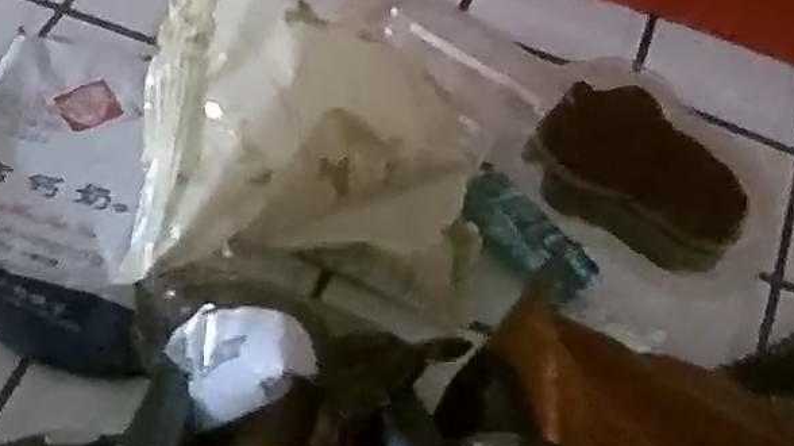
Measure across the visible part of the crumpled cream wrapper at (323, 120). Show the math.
True span ≈ 6.1 cm
Endpoints: (147, 99), (465, 137)
Span in pixels = sqrt((465 - 147)^2 + (137 - 99)^2) = 320 px
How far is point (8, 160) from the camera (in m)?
0.209
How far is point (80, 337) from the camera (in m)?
0.194
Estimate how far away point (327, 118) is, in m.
0.165
